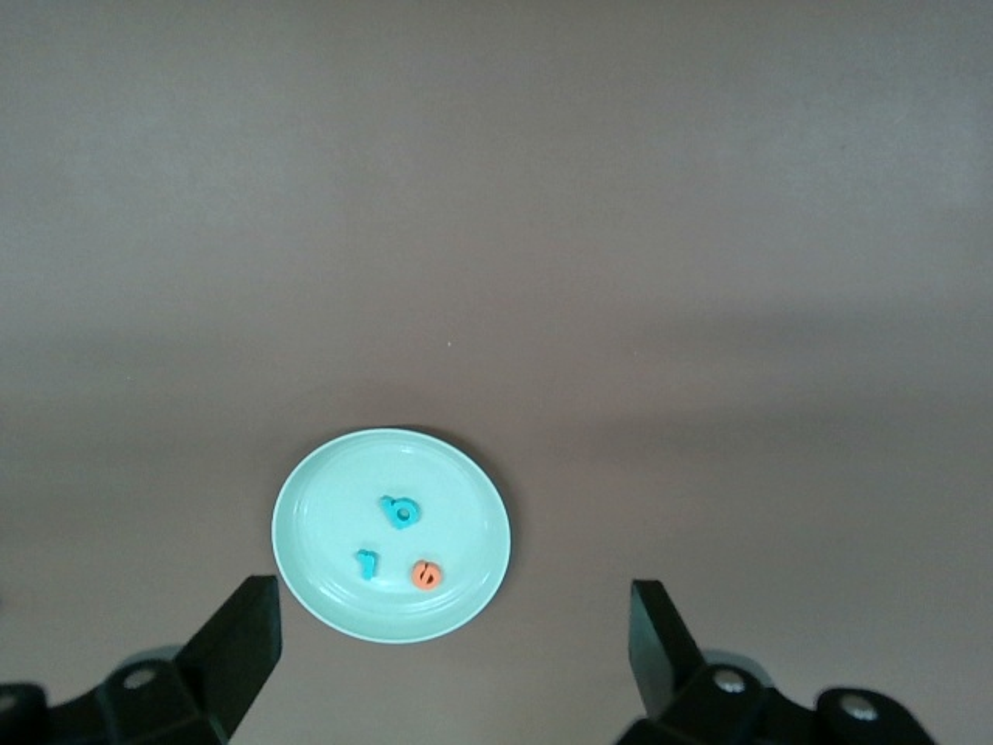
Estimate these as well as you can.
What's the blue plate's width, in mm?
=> around 196 millimeters
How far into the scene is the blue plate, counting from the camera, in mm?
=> around 520 millimeters
